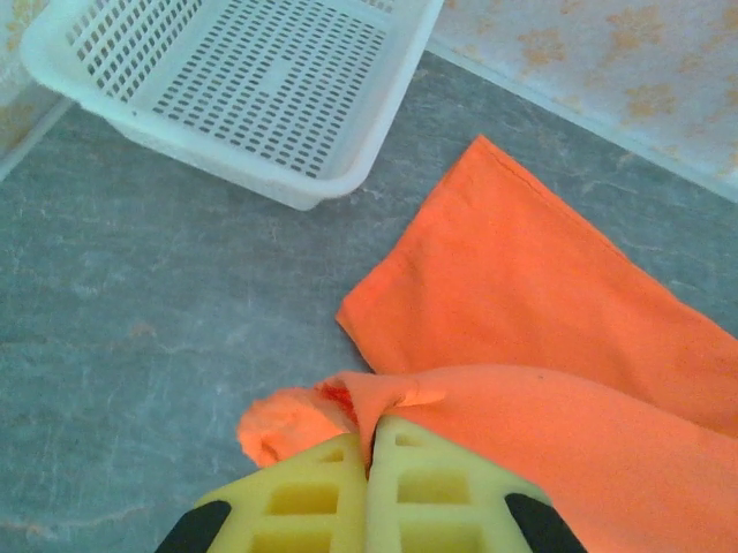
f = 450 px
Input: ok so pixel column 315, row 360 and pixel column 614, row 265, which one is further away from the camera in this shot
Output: pixel column 614, row 265
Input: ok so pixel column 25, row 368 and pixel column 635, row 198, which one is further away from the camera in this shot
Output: pixel column 635, row 198
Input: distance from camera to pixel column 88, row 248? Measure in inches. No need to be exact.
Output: 15
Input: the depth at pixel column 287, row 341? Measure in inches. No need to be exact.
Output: 15
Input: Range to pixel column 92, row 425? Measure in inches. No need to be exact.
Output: 13
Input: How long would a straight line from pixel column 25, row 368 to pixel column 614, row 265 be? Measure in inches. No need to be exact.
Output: 21
